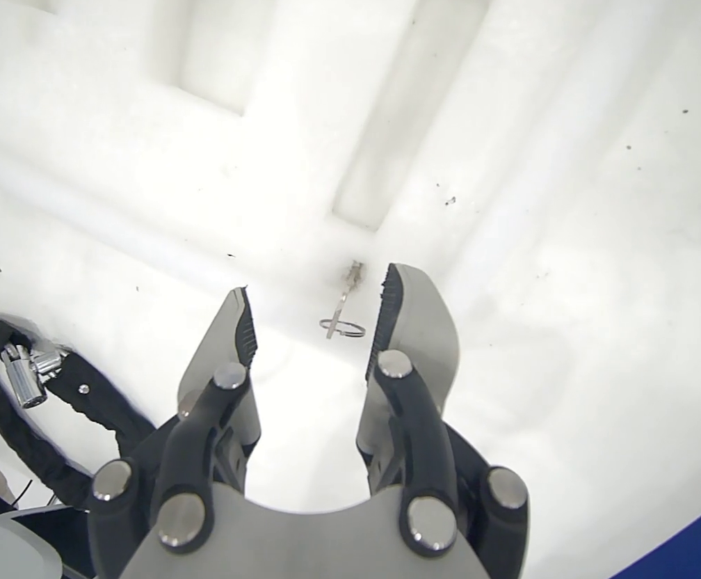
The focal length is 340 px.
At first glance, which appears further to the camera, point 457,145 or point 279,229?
point 279,229

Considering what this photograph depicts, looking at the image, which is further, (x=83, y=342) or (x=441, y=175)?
(x=83, y=342)

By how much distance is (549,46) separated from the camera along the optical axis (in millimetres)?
107

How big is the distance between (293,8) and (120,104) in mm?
86

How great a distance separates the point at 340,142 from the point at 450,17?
0.055 metres

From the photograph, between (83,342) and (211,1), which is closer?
(211,1)

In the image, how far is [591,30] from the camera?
102 mm

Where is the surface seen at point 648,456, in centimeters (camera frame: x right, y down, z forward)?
(18.0, 10.0, 19.8)

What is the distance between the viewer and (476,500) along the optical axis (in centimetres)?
6.9

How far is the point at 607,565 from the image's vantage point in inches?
9.40

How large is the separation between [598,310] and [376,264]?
119 mm

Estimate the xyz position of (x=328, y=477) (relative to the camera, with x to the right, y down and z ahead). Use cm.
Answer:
(-1.7, 14.6, 25.3)

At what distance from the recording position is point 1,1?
0.123 meters

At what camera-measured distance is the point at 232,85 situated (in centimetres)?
12.9

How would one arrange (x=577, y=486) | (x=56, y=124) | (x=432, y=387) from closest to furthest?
(x=432, y=387) → (x=56, y=124) → (x=577, y=486)

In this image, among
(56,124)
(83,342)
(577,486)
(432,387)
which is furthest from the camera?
(83,342)

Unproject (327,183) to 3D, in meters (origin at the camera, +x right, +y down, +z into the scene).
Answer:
(-0.010, -0.044, 0.138)

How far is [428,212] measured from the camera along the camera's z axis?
0.439ft

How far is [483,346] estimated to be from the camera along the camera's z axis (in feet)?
0.624

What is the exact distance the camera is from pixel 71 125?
0.141m

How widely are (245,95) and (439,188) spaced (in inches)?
3.40

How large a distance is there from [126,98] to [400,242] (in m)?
0.136

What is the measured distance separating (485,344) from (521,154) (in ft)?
0.349
